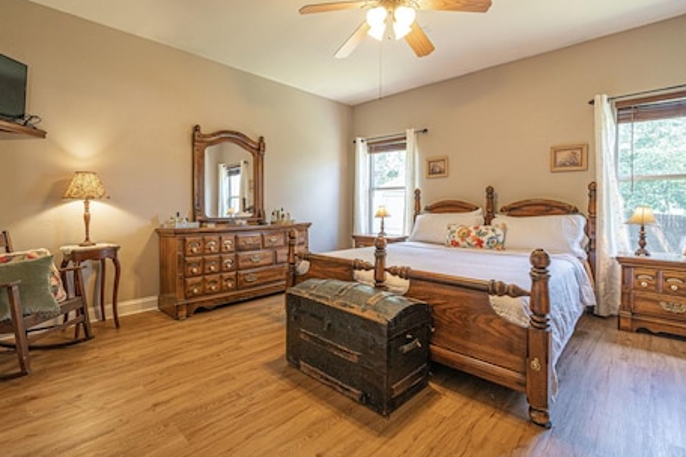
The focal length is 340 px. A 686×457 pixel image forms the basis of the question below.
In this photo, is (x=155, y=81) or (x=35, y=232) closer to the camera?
(x=35, y=232)

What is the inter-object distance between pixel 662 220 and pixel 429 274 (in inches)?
110

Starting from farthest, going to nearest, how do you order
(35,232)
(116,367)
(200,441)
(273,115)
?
1. (273,115)
2. (35,232)
3. (116,367)
4. (200,441)

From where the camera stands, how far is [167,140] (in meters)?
3.58

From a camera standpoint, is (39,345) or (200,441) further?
(39,345)

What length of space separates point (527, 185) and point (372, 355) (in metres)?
3.09

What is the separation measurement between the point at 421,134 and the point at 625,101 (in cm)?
218

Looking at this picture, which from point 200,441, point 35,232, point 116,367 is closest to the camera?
point 200,441

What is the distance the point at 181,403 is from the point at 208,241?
1.84 metres

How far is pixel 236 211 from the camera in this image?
4.23 m

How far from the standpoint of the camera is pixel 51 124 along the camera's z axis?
2.82 meters

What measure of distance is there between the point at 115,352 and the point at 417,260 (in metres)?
2.42

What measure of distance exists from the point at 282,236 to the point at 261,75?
6.96 feet

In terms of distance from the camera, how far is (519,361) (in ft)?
6.34

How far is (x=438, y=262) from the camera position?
9.18 feet

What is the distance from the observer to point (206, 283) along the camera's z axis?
352 cm

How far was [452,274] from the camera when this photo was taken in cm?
231

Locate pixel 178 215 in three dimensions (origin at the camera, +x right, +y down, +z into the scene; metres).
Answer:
(-1.83, -0.16, 3.70)

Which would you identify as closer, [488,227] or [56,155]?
[56,155]

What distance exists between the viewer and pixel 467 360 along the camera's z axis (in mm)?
2119

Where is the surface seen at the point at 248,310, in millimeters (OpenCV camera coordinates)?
(-1011, 844, 3661)

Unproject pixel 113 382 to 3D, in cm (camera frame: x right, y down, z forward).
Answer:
(-145, 95, 216)

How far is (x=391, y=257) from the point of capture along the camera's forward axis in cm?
303
